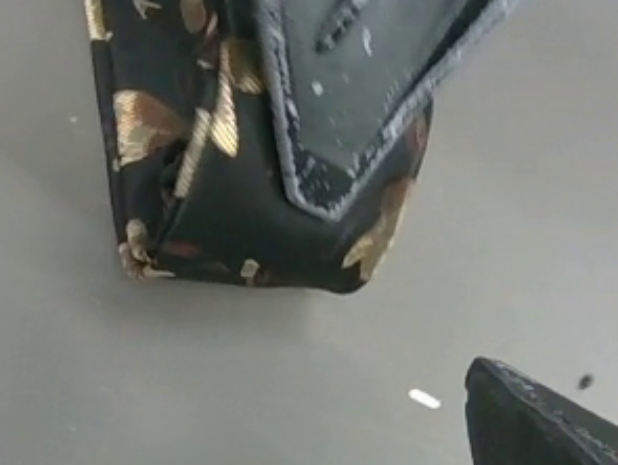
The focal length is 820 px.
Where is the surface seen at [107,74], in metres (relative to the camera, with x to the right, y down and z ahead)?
(-0.055, -0.043, 0.220)

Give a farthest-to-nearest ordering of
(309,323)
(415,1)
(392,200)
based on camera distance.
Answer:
(309,323) → (392,200) → (415,1)

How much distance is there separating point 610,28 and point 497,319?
0.340ft

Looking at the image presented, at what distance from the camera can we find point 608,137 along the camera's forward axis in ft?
0.840

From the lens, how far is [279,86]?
0.514 feet

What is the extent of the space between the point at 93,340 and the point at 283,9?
0.338ft

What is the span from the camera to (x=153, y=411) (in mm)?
206

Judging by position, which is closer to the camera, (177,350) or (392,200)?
(392,200)

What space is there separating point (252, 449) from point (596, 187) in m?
0.127

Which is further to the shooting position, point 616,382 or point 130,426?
point 616,382

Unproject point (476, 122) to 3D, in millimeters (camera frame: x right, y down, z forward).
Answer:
(49, -32, 250)

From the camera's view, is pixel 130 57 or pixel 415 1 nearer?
pixel 415 1

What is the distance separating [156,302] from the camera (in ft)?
0.705

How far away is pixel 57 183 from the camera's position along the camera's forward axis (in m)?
0.220

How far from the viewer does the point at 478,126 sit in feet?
0.818

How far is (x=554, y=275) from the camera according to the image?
23.8cm

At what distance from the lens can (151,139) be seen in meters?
0.198

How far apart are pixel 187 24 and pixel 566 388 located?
0.458 feet

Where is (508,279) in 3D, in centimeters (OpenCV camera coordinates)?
(5.5, 1.3, 23.6)

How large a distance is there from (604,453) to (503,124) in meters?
0.161

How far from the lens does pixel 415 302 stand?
0.749 ft

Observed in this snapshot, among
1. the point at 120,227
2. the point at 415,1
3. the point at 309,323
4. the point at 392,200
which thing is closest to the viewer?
the point at 415,1
